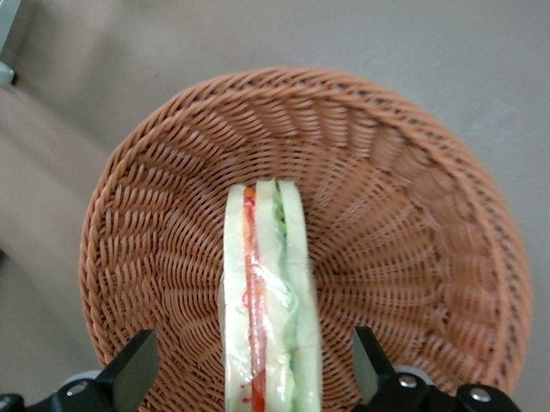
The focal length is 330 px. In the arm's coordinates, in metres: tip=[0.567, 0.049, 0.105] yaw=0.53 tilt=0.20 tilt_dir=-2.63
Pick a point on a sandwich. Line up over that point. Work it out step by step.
Sandwich: at (271, 300)
Spot straight below the gripper: (258, 308)
Offset right in the picture ≈ 0.005 m
Offset up in the picture ≈ 0.003 m
Picture right, in the arm's axes = (cos(yaw), sin(yaw)) = (cos(0.53), sin(0.53)) = (0.863, 0.506)
Picture up, in the arm's axes = (-sin(yaw), cos(yaw)) = (-0.506, 0.863)
Move = offset right · picture right + offset up · picture up = 0.005 · (0.863, 0.506) + 0.003 · (-0.506, 0.863) = (0.003, 0.005) m
Goal = tip + move = (0.567, 0.049) + (0.003, 0.005) = (0.570, 0.054) m
Distance to move = √(0.003² + 0.005²) = 0.006 m
Lined up before moving (within 0.02 m)? 0.006 < 0.02, so yes
